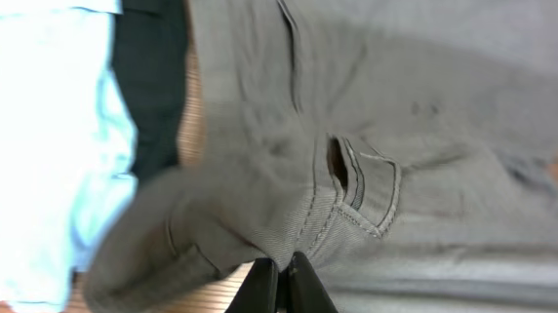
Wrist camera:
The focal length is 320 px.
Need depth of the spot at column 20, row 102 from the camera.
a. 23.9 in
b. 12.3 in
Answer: b.
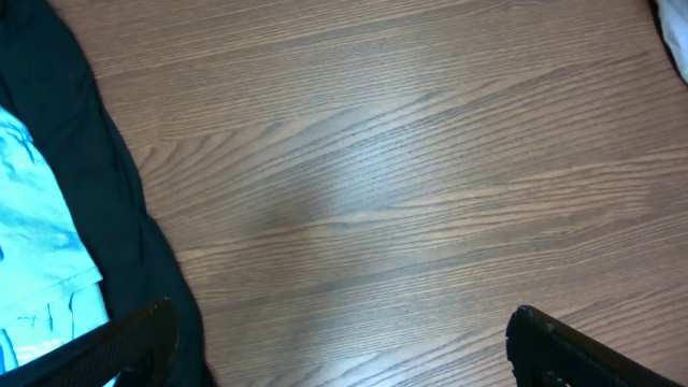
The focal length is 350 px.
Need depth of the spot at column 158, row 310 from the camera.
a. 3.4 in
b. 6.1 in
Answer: a.
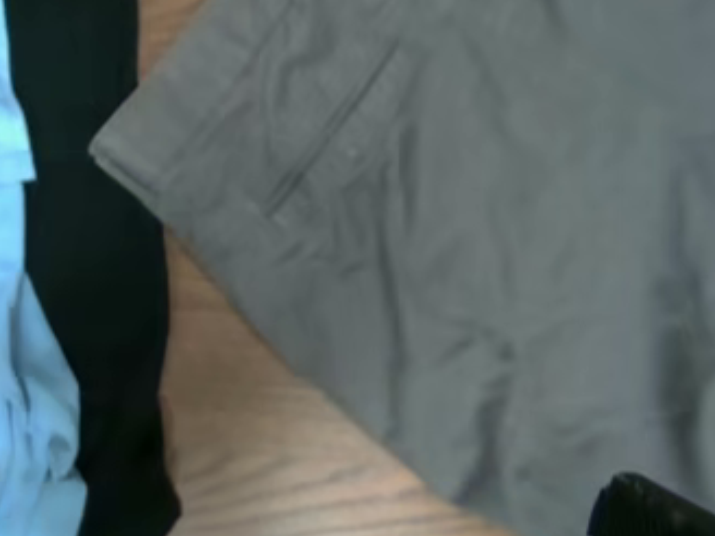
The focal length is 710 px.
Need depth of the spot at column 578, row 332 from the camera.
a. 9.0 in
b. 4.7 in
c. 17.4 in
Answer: c.
